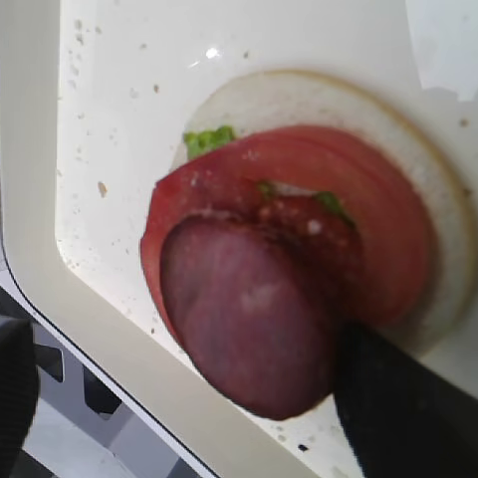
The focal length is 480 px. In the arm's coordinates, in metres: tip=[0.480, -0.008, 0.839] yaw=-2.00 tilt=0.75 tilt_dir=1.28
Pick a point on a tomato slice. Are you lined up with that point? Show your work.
Tomato slice: pixel (393, 204)
Spot straight below the gripper: (211, 339)
Error right in the picture ~ 0.029 m
Error up in the picture ~ 0.038 m
Picture right, in the arm's axes = (cos(yaw), sin(yaw)) = (cos(-2.00), sin(-2.00)) = (-0.416, -0.909)
Picture up, in the arm's axes = (-sin(yaw), cos(yaw)) = (0.909, -0.416)
Move = error right * picture right + error up * picture up = 0.029 * (-0.416, -0.909) + 0.038 * (0.909, -0.416) = (0.022, -0.042) m
Target = tip + move = (0.480, -0.008) + (0.022, -0.042) = (0.502, -0.050) m
Length of the move = sqrt(0.022**2 + (-0.042)**2) = 0.047 m
Lined up (within 0.02 m)? 0.047 >= 0.02, so no
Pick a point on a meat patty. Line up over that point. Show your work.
Meat patty: pixel (249, 319)
Spot straight below the gripper: (211, 339)
Error right in the picture ~ 0.010 m
Error up in the picture ~ 0.010 m
Picture right, in the arm's axes = (cos(yaw), sin(yaw)) = (cos(-2.00), sin(-2.00)) = (-0.416, -0.909)
Picture up, in the arm's axes = (-sin(yaw), cos(yaw)) = (0.909, -0.416)
Move = error right * picture right + error up * picture up = 0.010 * (-0.416, -0.909) + 0.010 * (0.909, -0.416) = (0.005, -0.013) m
Target = tip + move = (0.480, -0.008) + (0.005, -0.013) = (0.485, -0.021) m
Length of the move = sqrt(0.005**2 + (-0.013)**2) = 0.014 m
Lined up before moving (within 0.02 m)? 0.014 < 0.02, so yes
